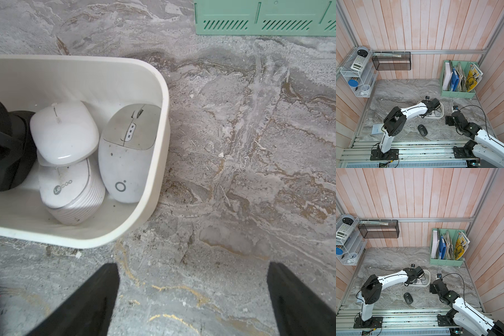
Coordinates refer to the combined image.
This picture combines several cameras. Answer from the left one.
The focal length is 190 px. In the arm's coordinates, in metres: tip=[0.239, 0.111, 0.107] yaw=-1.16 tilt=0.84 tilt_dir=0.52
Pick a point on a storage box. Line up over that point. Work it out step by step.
Storage box: at (165, 130)
Going straight down, the gripper lands at: (206, 258)
Gap right in the image: about -0.031 m
Gap up in the image: about 0.099 m
Image right, in the arm's axes = (cos(yaw), sin(yaw)) = (cos(-1.16), sin(-1.16)) = (0.399, -0.917)
Image up, in the arm's axes = (-sin(yaw), cos(yaw)) = (0.917, 0.399)
Move = gap right * image right + gap up * image up = -0.031 * (0.399, -0.917) + 0.099 * (0.917, 0.399) = (0.078, 0.068) m
Target = tip + move = (0.239, 0.111) + (0.078, 0.068) = (0.317, 0.179) m
Length of the move = sqrt(0.078^2 + 0.068^2) = 0.103 m
Lined up already (within 0.02 m)? 0.103 >= 0.02, so no
